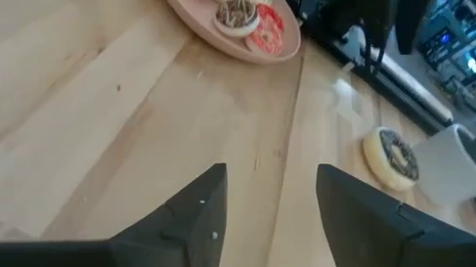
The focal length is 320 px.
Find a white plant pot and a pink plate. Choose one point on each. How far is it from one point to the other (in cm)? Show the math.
White plant pot: pixel (456, 179), depth ~ 40.8 cm
Pink plate: pixel (194, 7), depth ~ 33.8 cm
Offset in the image plane ~ 38.1 cm
Depth offset = 40.8 - 33.8 = 7.0 cm
Distance = sqrt(offset in the image plane**2 + depth offset**2) = sqrt(38.1**2 + 7.0**2) = 38.7 cm
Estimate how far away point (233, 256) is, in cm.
21.9
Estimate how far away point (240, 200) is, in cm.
24.9
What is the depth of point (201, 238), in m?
0.066
